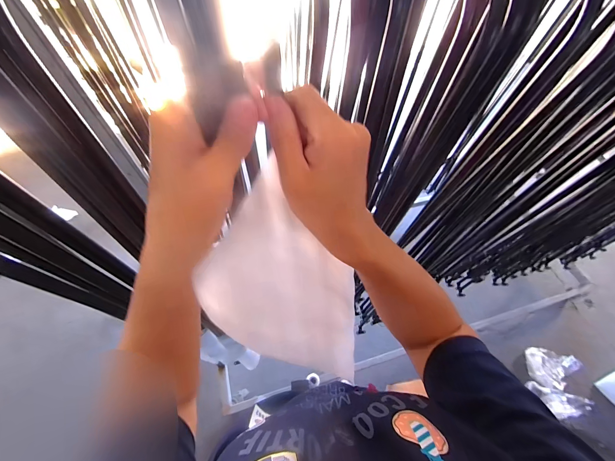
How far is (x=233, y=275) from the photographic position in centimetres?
17.6

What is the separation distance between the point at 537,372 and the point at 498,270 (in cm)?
68.7

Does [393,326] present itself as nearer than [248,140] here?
No

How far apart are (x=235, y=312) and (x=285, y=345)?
0.057m

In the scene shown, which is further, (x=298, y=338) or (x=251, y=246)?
(x=298, y=338)

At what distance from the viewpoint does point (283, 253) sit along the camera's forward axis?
7.61 inches

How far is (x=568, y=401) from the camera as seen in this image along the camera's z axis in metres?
1.235

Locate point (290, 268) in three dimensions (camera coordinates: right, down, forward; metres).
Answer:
(-0.013, 0.028, 0.201)

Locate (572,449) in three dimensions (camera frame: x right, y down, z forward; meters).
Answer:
(0.178, 0.147, 0.182)

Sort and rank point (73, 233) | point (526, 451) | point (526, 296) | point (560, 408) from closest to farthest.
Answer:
point (526, 451), point (73, 233), point (560, 408), point (526, 296)

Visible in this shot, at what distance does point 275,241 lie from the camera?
0.613ft

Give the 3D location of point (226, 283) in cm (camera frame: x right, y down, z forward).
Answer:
(-5.3, 3.5, 17.8)

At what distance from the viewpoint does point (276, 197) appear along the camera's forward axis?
0.184 metres

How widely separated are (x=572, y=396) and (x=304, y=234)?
1762 millimetres

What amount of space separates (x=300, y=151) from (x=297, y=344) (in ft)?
0.518

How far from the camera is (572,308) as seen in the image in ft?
5.141

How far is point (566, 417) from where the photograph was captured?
1213 mm

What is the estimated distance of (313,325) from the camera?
241 mm

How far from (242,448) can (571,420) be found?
172.3 cm

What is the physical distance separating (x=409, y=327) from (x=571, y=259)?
134.2cm

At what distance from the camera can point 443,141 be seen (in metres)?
0.263

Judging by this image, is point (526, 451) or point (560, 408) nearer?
point (526, 451)

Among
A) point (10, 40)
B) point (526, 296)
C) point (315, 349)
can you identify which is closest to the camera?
point (10, 40)
